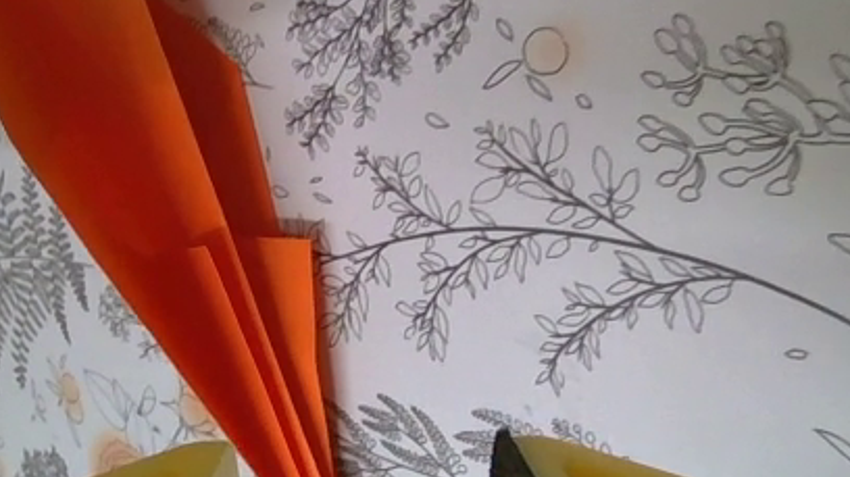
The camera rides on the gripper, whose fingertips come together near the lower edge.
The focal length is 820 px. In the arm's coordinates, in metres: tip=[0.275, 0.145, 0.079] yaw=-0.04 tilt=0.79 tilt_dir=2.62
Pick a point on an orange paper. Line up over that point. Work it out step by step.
Orange paper: pixel (126, 111)
Where the gripper would land: (624, 330)
Offset right in the image ≈ -0.124 m
Offset up in the image ≈ 0.038 m
Image right, in the arm's axes = (cos(yaw), sin(yaw)) = (cos(-0.04), sin(-0.04)) = (0.999, -0.040)
Image up, in the arm's axes = (-sin(yaw), cos(yaw)) = (0.040, 0.999)
Move = offset right · image right + offset up · image up = -0.124 · (0.999, -0.040) + 0.038 · (0.040, 0.999) = (-0.122, 0.043) m
Goal = tip + move = (0.275, 0.145) + (-0.122, 0.043) = (0.153, 0.188) m
Distance to move = √((-0.122)² + 0.043²) = 0.129 m
Lined up before moving (within 0.02 m)? 0.129 ≥ 0.02, so no
